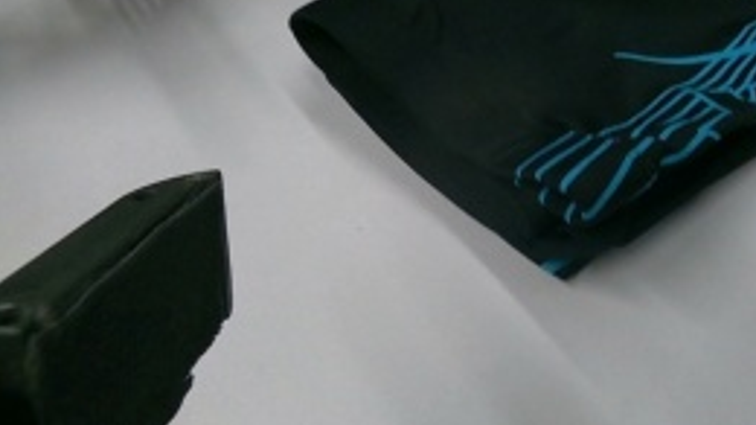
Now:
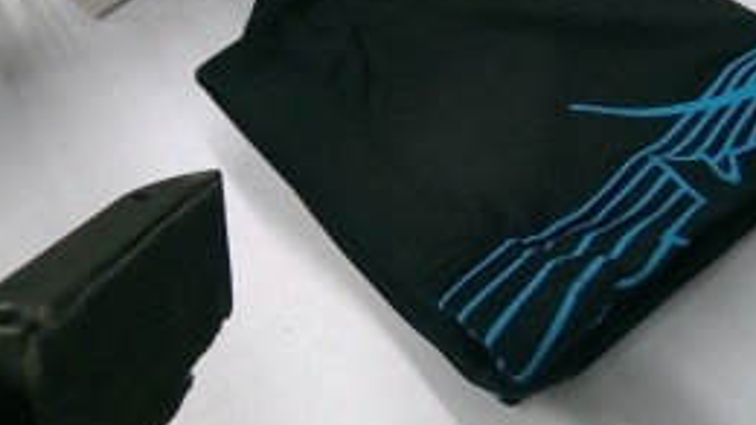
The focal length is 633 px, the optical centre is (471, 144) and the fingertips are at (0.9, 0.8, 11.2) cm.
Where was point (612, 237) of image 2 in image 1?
[657, 129]
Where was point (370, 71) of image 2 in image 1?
[443, 22]
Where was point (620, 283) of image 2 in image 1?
[667, 159]
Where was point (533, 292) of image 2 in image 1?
[597, 156]
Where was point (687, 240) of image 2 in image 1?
[719, 135]
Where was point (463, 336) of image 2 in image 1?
[532, 200]
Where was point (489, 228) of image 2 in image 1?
[553, 130]
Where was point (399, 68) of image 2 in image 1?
[468, 20]
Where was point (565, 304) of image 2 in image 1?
[624, 164]
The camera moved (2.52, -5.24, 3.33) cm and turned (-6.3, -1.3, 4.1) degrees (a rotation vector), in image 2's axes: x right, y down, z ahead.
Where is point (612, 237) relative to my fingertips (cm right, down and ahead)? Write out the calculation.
Match in image 1: (657, 129)
Lens distortion: small
Corrected for the turn = (657, 129) rotated by (6.3, 1.3, -4.1) degrees = (671, 45)
Shift in y = 45 - 237 = -192 px
Pixels from centre = 45 - 144 = -99 px
Depth = (focal length * move down - pixels from centre * move ahead) / shift = (633 * (-5.24) - (-99) * 3.33) / (-192) = (-3316.92 - (-329.67)) / (-192) = -2987.25 / (-192) = 15.6 cm
Right of the camera = (x - centre x) * depth / focal length = (612 - 471) * 15.6 / 633 = 3.5 cm
Down from the camera = (y - centre y) * depth / focal length = (237 - 144) * 15.6 / 633 = 2.3 cm
From the fingertips = (right, down, depth) - fingertips = (3.5, 2.3, 15.6) - (0.9, 0.8, 11.2) = (2.6, 1.5, 4.4) cm
If I closed now, would that point be between the fingertips? no
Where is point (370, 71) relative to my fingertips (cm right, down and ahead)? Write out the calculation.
Match in image 1: (443, 22)
Lens distortion: small
Corrected for the turn = (443, 22) rotated by (6.3, 1.3, -4.1) degrees = (445, -50)
Shift in y = -50 - 71 = -121 px
Pixels from centre = -50 - 144 = -194 px
Depth = (focal length * move down - pixels from centre * move ahead) / shift = (633 * (-5.24) - (-194) * 3.33) / (-121) = (-3316.92 - (-646.02)) / (-121) = -2670.9 / (-121) = 22.1 cm
Right of the camera = (x - centre x) * depth / focal length = (370 - 471) * 22.1 / 633 = -3.5 cm
Down from the camera = (y - centre y) * depth / focal length = (71 - 144) * 22.1 / 633 = -2.5 cm
From the fingertips = (right, down, depth) - fingertips = (-3.5, -2.5, 22.1) - (0.9, 0.8, 11.2) = (-4.4, -3.3, 10.9) cm
If I closed now, would that point be between the fingertips? no
